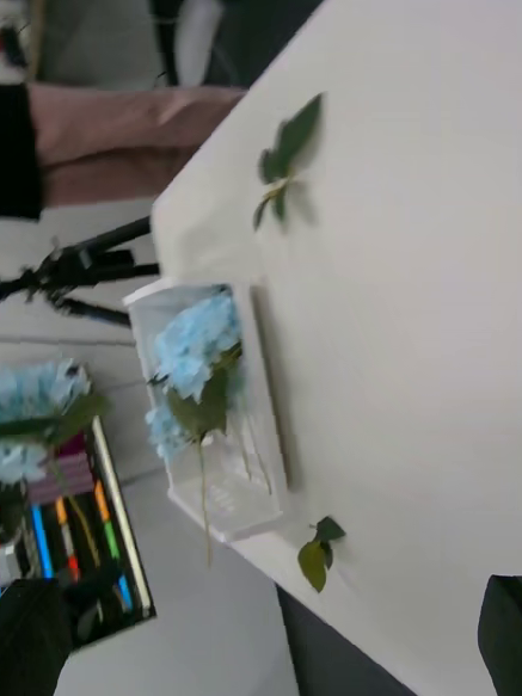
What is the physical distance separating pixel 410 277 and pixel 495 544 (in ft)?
0.773

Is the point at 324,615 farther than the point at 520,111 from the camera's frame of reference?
Yes

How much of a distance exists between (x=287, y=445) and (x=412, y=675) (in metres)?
0.307

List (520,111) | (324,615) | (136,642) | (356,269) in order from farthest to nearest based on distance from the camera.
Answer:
(136,642), (324,615), (356,269), (520,111)

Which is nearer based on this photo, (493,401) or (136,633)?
(493,401)

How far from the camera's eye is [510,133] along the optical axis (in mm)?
305

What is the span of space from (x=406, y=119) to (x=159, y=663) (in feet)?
8.327

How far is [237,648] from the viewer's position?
241.8cm

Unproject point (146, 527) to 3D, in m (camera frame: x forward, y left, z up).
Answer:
(2.174, 0.537, -0.841)

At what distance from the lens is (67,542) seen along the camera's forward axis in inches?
67.22

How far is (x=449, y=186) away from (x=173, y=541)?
2253mm

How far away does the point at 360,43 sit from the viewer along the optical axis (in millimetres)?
396

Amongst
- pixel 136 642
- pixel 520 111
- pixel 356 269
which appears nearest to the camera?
pixel 520 111

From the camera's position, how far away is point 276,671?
2546 millimetres

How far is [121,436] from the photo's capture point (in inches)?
83.79

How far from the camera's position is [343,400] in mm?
524

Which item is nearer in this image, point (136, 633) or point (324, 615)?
point (324, 615)

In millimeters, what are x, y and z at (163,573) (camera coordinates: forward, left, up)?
(2215, 469, -1084)

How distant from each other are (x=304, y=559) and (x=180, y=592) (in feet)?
6.416

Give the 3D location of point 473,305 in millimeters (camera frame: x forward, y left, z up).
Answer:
(356, -161, 33)

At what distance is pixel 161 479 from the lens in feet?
7.312

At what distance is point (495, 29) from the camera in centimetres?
30.0

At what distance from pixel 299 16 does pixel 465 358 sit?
137.8 centimetres
